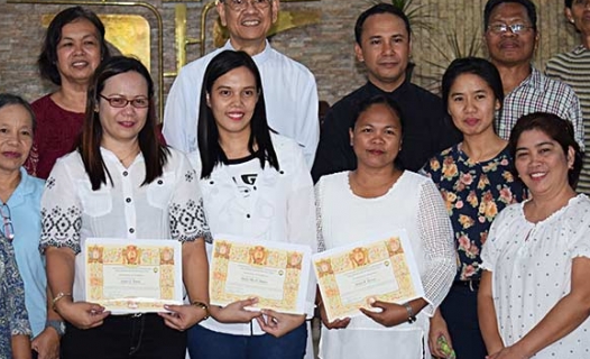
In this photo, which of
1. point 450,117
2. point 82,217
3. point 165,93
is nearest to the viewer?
point 82,217

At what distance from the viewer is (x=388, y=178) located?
3.67 metres

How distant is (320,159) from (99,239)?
110 cm

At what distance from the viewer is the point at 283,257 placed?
3427mm

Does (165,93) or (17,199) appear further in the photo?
(165,93)

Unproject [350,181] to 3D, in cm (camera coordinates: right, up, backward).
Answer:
(20, -1, -371)

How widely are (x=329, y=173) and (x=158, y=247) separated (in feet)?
3.05

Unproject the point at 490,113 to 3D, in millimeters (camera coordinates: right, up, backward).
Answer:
(730, 245, -3803)

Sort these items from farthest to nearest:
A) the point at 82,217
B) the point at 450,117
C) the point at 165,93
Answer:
the point at 165,93 → the point at 450,117 → the point at 82,217

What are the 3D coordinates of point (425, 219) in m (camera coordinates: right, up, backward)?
(0.46, -0.14, -3.58)

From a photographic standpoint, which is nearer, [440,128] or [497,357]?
[497,357]

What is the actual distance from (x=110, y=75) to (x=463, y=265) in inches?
56.5

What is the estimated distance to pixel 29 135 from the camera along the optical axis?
370cm

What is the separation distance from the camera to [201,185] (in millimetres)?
3576

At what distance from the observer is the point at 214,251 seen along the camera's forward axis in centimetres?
344

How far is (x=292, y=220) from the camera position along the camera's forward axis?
11.7 ft

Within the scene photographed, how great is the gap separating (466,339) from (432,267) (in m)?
0.32

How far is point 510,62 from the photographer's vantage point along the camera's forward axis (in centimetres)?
446

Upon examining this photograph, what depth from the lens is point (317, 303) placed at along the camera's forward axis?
3.66 meters

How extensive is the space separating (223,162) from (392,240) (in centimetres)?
66

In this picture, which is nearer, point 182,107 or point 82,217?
point 82,217

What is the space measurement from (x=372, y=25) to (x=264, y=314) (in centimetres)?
143

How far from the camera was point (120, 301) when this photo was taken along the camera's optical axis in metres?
3.32
